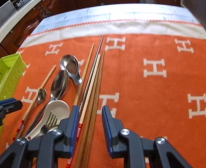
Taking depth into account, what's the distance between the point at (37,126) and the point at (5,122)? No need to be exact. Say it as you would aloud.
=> five inches
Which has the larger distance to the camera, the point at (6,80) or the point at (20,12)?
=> the point at (20,12)
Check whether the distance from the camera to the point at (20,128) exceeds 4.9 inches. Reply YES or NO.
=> YES
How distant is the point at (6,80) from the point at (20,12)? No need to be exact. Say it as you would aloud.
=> eighteen inches
